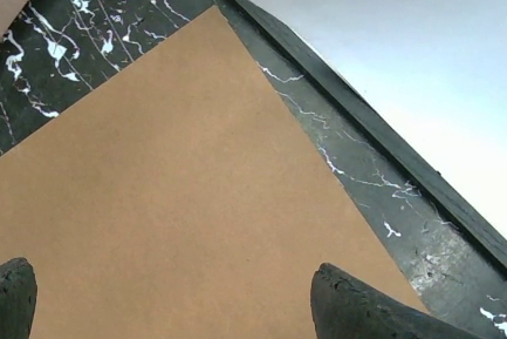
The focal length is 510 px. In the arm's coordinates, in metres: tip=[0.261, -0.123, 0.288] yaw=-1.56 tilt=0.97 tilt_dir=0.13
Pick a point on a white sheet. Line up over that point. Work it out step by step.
White sheet: pixel (497, 27)
Spot straight below the gripper: (230, 255)
Gap right in the picture ≈ 0.209 m
Gap up in the picture ≈ 0.177 m
Picture right, in the arm's axes = (cos(yaw), sin(yaw)) = (cos(-1.56), sin(-1.56)) = (0.011, -1.000)
Picture up, in the arm's axes = (-sin(yaw), cos(yaw)) = (1.000, 0.011)
Move = gap right × picture right + gap up × picture up = 0.209 × (0.011, -1.000) + 0.177 × (1.000, 0.011) = (0.179, -0.207) m
Goal = tip + move = (0.261, -0.123) + (0.179, -0.207) = (0.440, -0.330) m
Length of the move = √(0.179² + (-0.207)²) = 0.274 m
Lined up before the move (within 0.02 m)? 0.274 ≥ 0.02, so no
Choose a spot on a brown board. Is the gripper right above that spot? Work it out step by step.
Brown board: pixel (169, 203)
Spot straight below the gripper: (230, 255)
Gap right in the picture ≈ -0.052 m
Gap up in the picture ≈ 0.043 m
Picture right, in the arm's axes = (cos(yaw), sin(yaw)) = (cos(-1.56), sin(-1.56)) = (0.011, -1.000)
Picture up, in the arm's axes = (-sin(yaw), cos(yaw)) = (1.000, 0.011)
Move = gap right × picture right + gap up × picture up = -0.052 × (0.011, -1.000) + 0.043 × (1.000, 0.011) = (0.042, 0.052) m
Goal = tip + move = (0.261, -0.123) + (0.042, 0.052) = (0.303, -0.071) m
Length of the move = √(0.042² + 0.052²) = 0.067 m
Lined up (within 0.02 m)? 0.067 ≥ 0.02, so no
